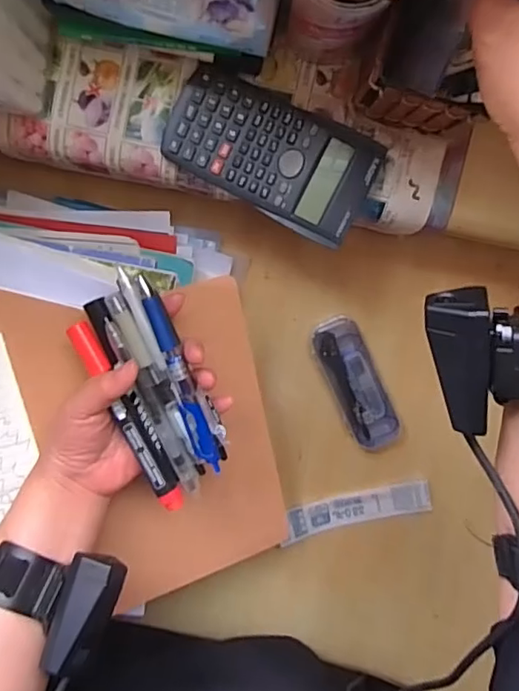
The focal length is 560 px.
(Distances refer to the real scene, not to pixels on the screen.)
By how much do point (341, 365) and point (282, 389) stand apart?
2.50 inches

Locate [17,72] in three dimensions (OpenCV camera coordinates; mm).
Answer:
(-168, -189, 368)

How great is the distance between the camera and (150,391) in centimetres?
39.3

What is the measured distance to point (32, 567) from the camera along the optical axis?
37.7 cm

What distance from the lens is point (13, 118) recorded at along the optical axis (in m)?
0.398

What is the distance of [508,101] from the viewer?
0.232 m

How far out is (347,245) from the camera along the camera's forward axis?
0.507m

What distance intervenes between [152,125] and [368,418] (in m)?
0.318

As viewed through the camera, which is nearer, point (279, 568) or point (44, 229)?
point (44, 229)

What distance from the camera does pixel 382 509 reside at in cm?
57.1

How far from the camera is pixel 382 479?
0.571m

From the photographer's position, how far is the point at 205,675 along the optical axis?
55.1cm

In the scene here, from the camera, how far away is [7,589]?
0.368m

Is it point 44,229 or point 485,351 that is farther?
point 44,229

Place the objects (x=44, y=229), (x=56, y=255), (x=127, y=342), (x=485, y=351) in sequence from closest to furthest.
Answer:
(x=485, y=351) < (x=127, y=342) < (x=56, y=255) < (x=44, y=229)

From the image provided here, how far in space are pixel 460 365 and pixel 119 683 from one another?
42.1cm

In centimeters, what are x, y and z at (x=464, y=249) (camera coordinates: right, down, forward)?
(17.6, -8.3, 48.1)

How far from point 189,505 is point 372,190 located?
0.292m

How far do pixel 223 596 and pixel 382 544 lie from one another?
0.169m

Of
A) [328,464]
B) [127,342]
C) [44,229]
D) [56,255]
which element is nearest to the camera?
[127,342]

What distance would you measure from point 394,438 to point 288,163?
28.5 cm

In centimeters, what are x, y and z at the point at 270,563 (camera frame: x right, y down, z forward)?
(1.0, 21.9, 58.5)
